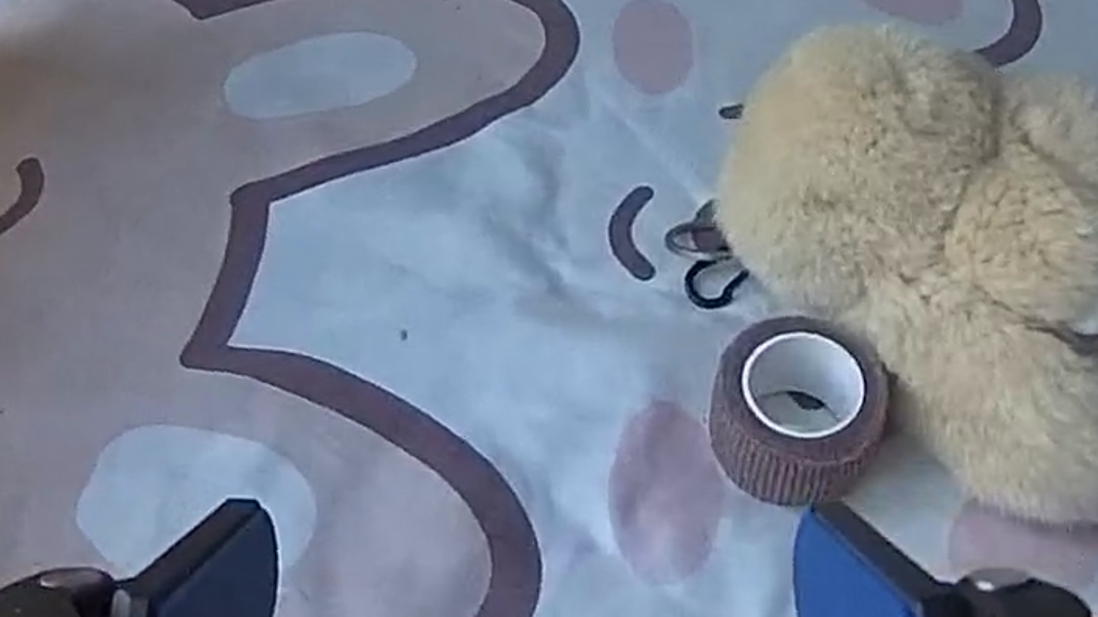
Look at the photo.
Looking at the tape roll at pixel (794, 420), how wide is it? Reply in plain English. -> It measures about 42 millimetres.
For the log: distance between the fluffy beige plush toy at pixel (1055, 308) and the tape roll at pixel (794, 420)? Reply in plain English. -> I'd say 69 millimetres.
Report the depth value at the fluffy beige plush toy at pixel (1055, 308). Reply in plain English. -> Roughly 248 millimetres from the viewpoint.
